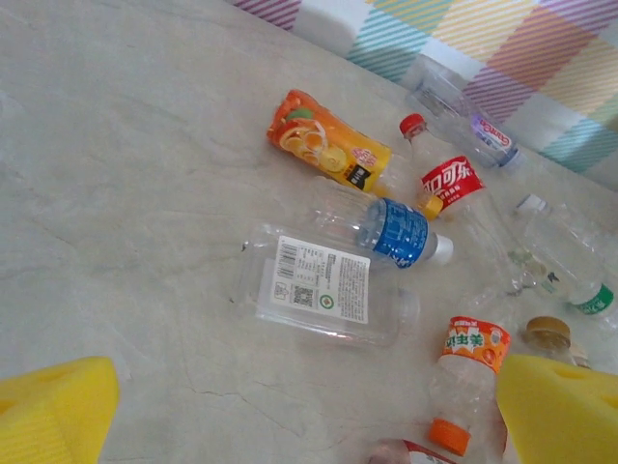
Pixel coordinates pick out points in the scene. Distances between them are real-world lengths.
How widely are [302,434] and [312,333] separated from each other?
0.267 feet

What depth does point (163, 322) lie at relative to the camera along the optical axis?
0.306 meters

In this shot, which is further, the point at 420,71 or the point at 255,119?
the point at 420,71

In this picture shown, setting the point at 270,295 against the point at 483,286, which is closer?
the point at 270,295

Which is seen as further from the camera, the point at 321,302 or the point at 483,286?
the point at 483,286

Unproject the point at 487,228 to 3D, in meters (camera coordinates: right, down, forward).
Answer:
(0.200, -0.005, 0.411)

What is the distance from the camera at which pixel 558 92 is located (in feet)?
1.723

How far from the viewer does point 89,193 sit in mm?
333

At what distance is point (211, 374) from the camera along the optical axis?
30.0 centimetres

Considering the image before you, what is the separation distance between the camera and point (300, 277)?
1.008 ft

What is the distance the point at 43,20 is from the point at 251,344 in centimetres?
40.5

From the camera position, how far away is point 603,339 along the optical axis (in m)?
0.463

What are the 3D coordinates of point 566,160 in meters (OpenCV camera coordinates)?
(0.429, -0.118, 0.612)

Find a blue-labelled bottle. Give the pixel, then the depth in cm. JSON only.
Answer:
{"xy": [398, 232], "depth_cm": 35.1}

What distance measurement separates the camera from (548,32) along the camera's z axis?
46.8 cm

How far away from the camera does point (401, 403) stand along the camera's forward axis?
0.340 m

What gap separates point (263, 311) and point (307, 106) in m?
0.213

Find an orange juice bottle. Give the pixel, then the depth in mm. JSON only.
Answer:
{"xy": [323, 146], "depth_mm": 385}

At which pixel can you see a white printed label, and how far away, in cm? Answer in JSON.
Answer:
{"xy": [323, 290], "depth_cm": 30.9}

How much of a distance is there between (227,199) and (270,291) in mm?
126
